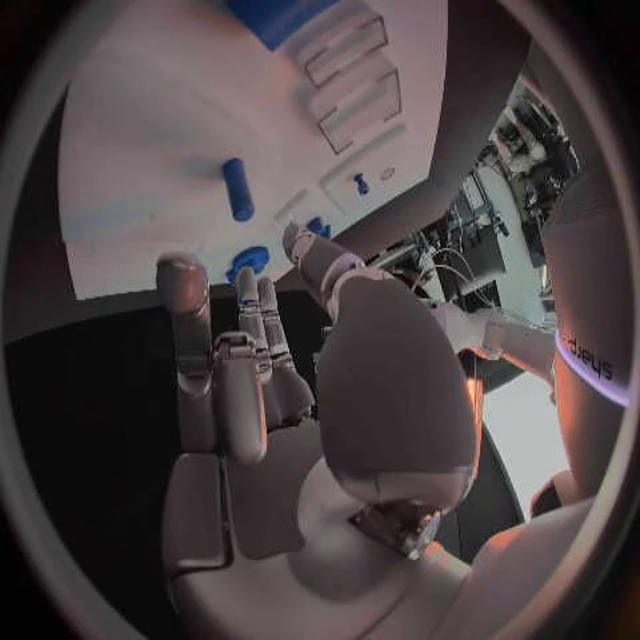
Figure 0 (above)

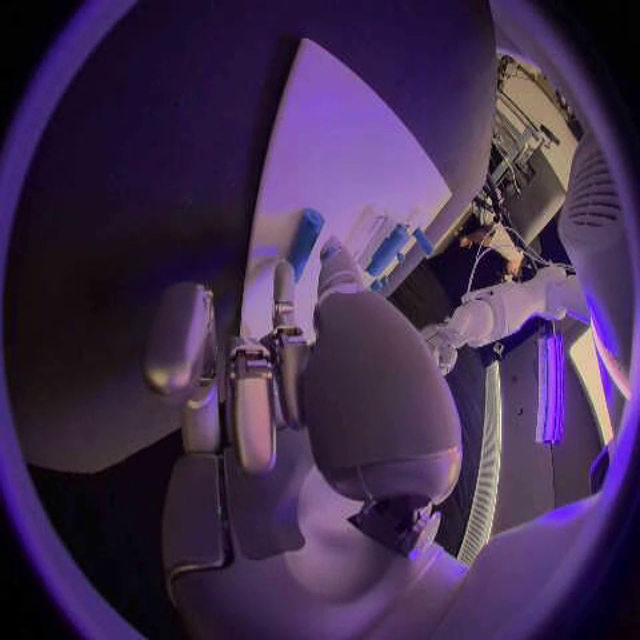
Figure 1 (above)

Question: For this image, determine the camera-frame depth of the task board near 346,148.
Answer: 9.1 cm

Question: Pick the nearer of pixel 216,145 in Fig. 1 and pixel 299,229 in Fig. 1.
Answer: pixel 216,145 in Fig. 1

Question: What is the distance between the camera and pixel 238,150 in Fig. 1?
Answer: 6.3 cm

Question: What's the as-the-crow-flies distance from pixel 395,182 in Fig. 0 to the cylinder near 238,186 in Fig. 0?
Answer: 23.9 cm

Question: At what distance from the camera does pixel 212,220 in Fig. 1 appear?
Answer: 8.1 cm

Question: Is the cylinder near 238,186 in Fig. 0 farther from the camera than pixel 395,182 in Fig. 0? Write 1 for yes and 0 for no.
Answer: 0

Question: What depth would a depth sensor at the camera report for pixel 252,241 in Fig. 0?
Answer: 23.1 cm

